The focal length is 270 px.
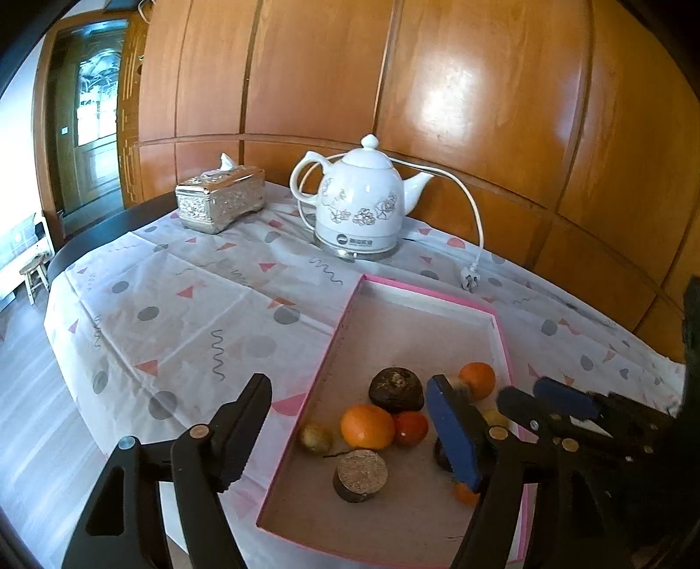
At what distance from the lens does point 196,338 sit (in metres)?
0.256

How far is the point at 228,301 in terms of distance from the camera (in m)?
0.312

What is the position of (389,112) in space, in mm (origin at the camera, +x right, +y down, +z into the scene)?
(82, -379, 428)

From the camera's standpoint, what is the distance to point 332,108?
46.6cm

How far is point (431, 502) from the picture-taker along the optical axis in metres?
0.156

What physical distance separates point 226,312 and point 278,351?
0.292 ft

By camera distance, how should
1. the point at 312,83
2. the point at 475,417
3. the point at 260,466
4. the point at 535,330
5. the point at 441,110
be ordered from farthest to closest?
the point at 312,83 → the point at 441,110 → the point at 535,330 → the point at 260,466 → the point at 475,417

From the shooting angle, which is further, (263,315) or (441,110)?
(441,110)

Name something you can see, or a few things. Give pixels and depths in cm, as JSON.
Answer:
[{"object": "small brownish fruit", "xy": [315, 437], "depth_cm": 17.0}, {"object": "red tomato", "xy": [411, 428], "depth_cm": 18.6}]

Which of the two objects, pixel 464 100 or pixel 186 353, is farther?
pixel 464 100

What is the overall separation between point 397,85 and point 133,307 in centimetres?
58.5

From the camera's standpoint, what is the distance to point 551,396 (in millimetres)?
141

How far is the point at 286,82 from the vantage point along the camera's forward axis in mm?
459

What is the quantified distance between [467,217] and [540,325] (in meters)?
0.254

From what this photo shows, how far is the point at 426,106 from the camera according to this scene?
15.35 inches

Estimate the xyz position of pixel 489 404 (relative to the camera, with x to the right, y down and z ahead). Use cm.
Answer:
(14.5, 10.2, 23.3)

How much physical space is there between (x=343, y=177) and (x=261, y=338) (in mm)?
261

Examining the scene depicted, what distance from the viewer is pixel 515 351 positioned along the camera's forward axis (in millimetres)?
304
